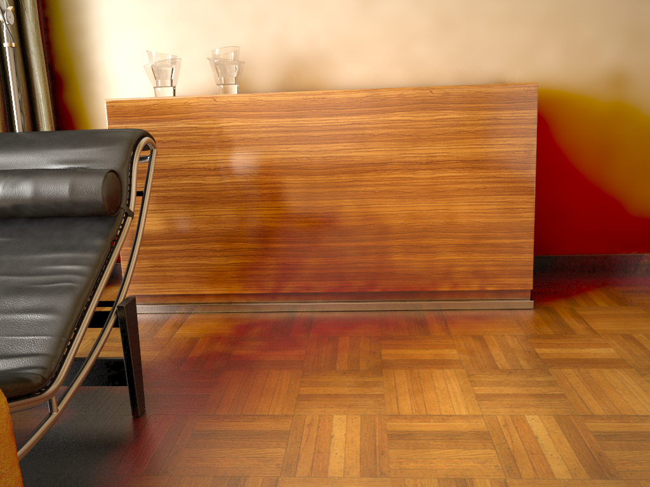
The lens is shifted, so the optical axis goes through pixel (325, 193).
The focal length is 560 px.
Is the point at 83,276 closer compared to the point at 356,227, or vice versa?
the point at 83,276

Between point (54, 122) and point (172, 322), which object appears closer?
point (172, 322)

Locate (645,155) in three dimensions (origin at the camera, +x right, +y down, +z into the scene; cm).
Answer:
(145, -17, 255)

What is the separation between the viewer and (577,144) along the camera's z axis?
2.56 meters

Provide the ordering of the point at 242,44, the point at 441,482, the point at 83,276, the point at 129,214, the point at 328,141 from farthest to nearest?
the point at 242,44 > the point at 328,141 > the point at 129,214 > the point at 83,276 > the point at 441,482

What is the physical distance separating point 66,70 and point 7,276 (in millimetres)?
1510

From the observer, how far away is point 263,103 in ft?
7.13

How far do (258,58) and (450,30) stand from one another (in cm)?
88

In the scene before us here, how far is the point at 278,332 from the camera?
212cm

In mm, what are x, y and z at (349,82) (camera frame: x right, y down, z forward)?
(112, -507, 2573)

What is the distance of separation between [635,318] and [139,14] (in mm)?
2456

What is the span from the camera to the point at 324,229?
7.37 ft

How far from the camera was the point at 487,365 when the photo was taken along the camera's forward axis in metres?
1.81

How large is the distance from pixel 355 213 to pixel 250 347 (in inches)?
25.5

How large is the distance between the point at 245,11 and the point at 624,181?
1.89m

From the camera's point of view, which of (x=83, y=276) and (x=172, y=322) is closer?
(x=83, y=276)

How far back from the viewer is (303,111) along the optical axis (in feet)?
7.12

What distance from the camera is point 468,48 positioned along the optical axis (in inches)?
98.9

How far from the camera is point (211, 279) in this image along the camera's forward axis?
2311 mm

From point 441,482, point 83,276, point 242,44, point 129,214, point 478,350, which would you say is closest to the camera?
point 441,482

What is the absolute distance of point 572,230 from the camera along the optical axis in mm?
2623

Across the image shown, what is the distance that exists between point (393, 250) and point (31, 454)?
4.51 feet

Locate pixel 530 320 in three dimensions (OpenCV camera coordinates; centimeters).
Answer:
(79, 49, 215)
